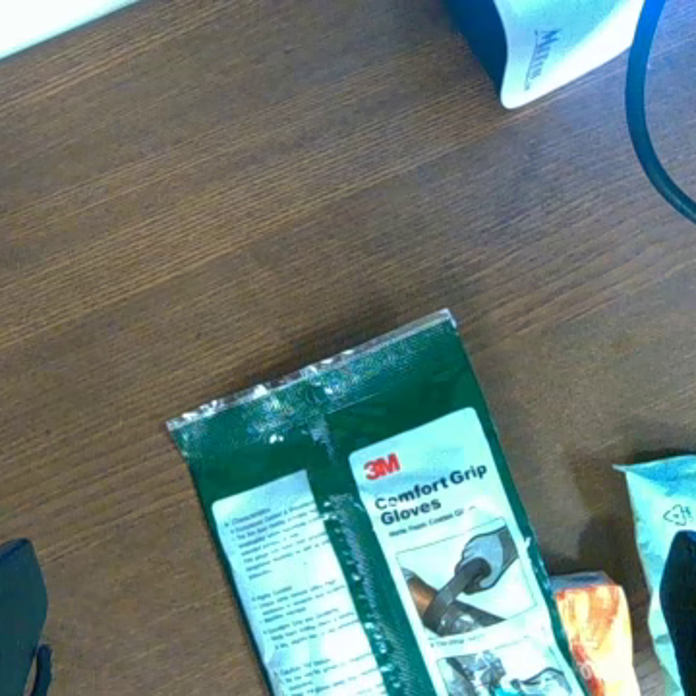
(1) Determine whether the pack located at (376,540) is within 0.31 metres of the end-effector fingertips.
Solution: Yes
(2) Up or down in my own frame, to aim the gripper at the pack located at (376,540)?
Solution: Down
